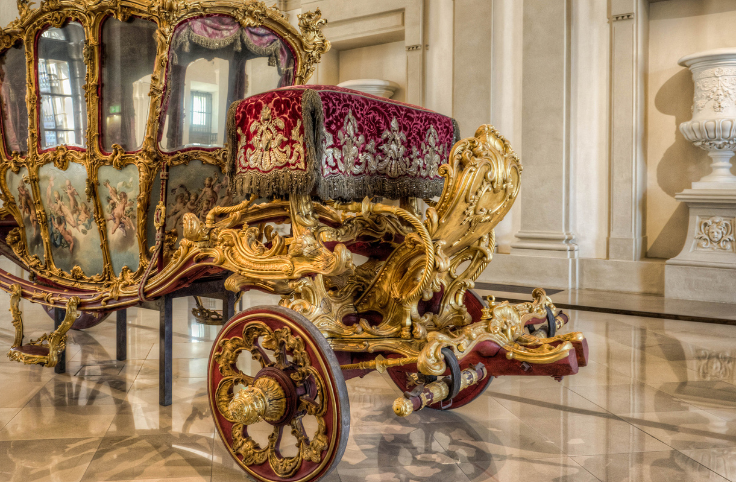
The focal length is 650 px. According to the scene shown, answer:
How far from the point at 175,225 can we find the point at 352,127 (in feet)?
3.44

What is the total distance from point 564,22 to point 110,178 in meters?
5.82

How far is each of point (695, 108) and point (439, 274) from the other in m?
5.35

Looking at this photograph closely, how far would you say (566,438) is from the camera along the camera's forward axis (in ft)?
8.64

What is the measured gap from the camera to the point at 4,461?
222 cm

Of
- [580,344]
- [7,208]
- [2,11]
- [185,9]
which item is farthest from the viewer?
[2,11]

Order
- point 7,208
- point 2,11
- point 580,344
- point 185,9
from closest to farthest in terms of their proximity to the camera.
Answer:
point 580,344
point 185,9
point 7,208
point 2,11

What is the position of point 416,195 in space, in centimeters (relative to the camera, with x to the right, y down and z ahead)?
(20, -19, 265)

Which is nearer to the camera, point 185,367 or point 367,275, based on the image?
point 367,275

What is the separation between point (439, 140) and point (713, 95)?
4.76 m

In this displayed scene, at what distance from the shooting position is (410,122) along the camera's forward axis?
257 centimetres

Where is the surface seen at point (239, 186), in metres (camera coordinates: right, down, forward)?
(-0.46, -0.19, 2.29)

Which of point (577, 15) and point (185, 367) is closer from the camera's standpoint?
point (185, 367)

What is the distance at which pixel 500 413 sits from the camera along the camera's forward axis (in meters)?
2.96

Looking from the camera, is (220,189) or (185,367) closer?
(220,189)

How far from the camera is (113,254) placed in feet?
9.85

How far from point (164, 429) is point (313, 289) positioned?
976mm

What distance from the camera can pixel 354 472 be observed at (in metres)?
2.26

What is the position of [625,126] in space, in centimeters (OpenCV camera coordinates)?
(271, -121, 702)

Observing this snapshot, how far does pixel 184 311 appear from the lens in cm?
545

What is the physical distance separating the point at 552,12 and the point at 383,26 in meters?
2.26

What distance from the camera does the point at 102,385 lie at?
10.5 feet

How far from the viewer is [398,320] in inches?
94.2
